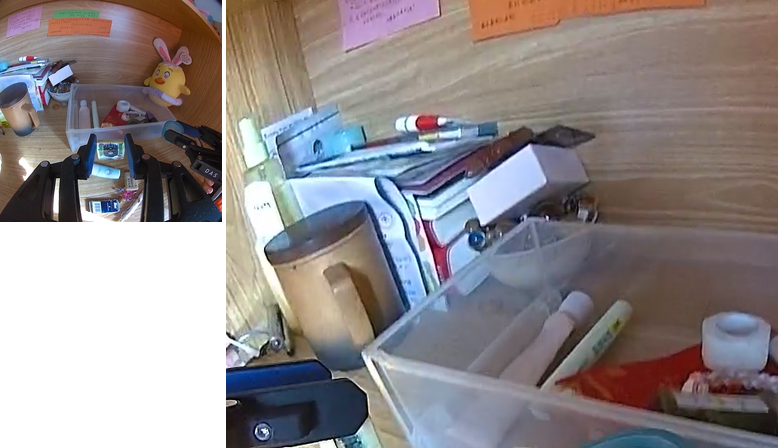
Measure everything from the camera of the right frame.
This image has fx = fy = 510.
Which sits in front relative to the camera, the spot at <357, 374> or the white tape roll located at <734, 336>?
(A) the spot at <357, 374>
(B) the white tape roll located at <734, 336>
Answer:
(B) the white tape roll located at <734, 336>
Kindly provide the distance between the spot at <604, 97> and the white tape roll located at <734, 336>.
(A) 41.5 centimeters
(B) 23.1 centimeters
Answer:
(B) 23.1 centimeters
Between the spot at <363, 154> and the spot at <259, 434>, how far is it?
(A) 57.1 centimeters
(B) 34.6 centimeters
(C) 94.2 centimeters
Answer:
(B) 34.6 centimeters
What depth would a depth sensor at the camera report for the spot at <259, 434>?
(A) 7.4 centimeters
(B) 12.8 centimeters
(C) 4.3 centimeters
(D) 22.2 centimeters
Answer:
(B) 12.8 centimeters
